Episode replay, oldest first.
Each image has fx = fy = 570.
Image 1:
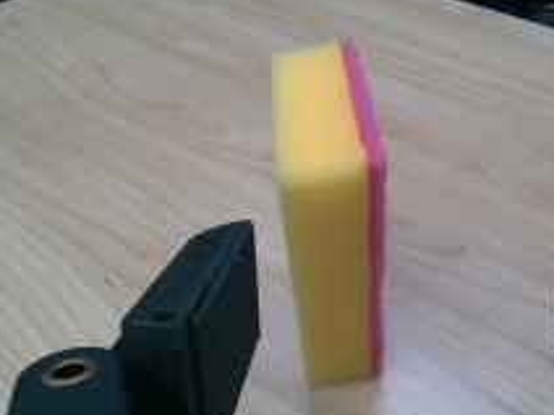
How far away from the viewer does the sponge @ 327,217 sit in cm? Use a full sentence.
The range from the camera to the sponge @ 327,217 is 15.7 cm.
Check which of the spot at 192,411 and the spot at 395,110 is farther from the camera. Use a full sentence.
Of the spot at 192,411 and the spot at 395,110, the one farther from the camera is the spot at 395,110.
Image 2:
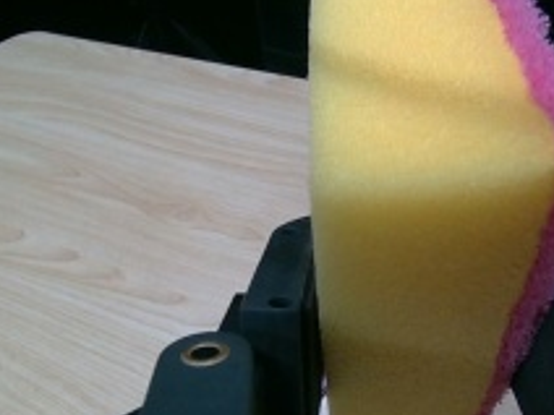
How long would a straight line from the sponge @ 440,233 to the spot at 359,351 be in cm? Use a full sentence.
The distance from the sponge @ 440,233 to the spot at 359,351 is 2.4 cm.
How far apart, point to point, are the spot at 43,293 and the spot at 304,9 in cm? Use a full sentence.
Between the spot at 43,293 and the spot at 304,9, the distance is 124.9 cm.
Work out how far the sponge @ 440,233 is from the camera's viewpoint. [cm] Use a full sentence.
The sponge @ 440,233 sits 5.2 cm from the camera.
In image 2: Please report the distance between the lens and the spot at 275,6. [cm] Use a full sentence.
The z-distance from the camera to the spot at 275,6 is 145.8 cm.
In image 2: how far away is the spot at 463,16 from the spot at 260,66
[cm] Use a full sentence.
From the spot at 260,66 to the spot at 463,16 it is 155.9 cm.
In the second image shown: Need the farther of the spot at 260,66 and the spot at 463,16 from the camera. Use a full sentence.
As for the spot at 260,66 and the spot at 463,16, the farther away is the spot at 260,66.
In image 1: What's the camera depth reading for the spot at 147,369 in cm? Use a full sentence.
From where the picture was taken, the spot at 147,369 is about 7.3 cm away.
